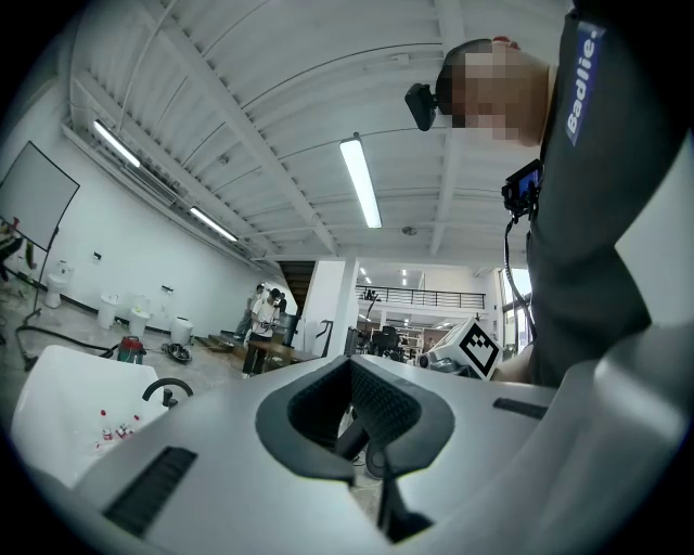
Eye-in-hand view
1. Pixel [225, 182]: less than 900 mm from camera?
Nope.
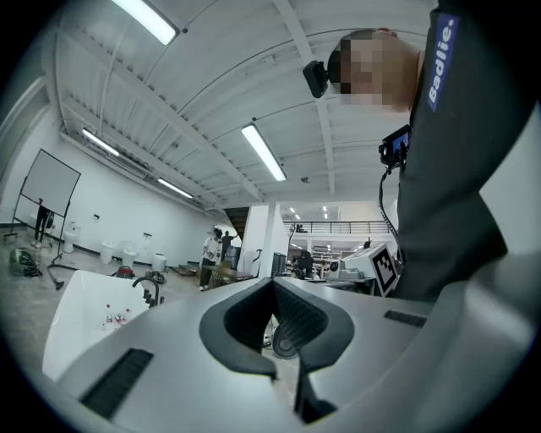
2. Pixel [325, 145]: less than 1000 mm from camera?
Nope.
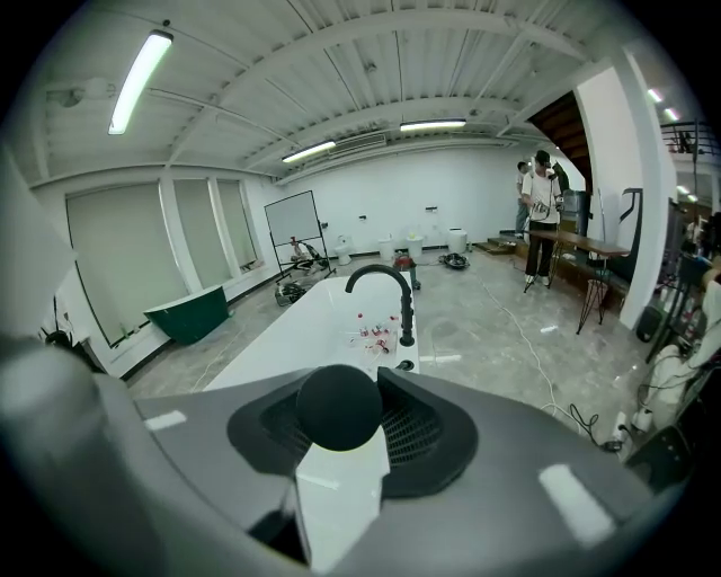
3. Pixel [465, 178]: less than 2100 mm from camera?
Nope.
